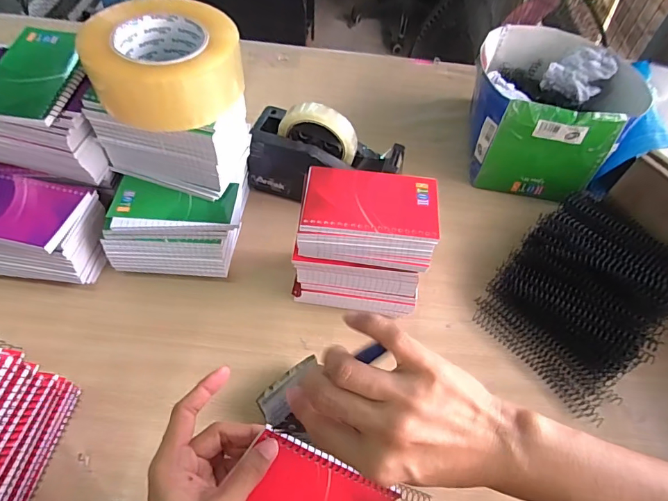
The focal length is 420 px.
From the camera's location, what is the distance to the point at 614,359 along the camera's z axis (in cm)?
45.8

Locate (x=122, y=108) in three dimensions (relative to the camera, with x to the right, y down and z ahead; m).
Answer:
(-0.188, -0.126, 0.385)

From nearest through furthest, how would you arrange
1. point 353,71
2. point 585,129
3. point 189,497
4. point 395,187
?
point 189,497 < point 395,187 < point 585,129 < point 353,71

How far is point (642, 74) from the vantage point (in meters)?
0.629

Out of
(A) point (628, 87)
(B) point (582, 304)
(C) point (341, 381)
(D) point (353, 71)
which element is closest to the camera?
(C) point (341, 381)

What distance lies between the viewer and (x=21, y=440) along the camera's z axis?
13.66 inches

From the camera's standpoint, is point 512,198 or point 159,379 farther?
point 512,198

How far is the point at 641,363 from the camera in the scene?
44.7 cm

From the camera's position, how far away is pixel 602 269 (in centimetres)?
48.7

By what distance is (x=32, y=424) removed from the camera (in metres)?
0.356

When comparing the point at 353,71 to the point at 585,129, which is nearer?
the point at 585,129

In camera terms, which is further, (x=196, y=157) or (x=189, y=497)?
(x=196, y=157)

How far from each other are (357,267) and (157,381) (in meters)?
0.248

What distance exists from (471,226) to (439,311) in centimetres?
15.3

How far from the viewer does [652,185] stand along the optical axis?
53.2cm

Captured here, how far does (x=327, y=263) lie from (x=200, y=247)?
14.8 cm

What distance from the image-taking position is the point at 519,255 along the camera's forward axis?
52.2 centimetres

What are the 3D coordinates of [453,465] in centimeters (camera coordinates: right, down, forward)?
(6.6, 11.9, 22.5)

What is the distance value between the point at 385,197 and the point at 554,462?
0.266m

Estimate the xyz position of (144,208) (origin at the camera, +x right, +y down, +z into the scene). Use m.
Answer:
(-0.205, -0.044, 0.462)

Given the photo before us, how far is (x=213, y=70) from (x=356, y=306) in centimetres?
28.0

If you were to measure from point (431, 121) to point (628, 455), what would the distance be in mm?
617

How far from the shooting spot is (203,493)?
27.4 cm
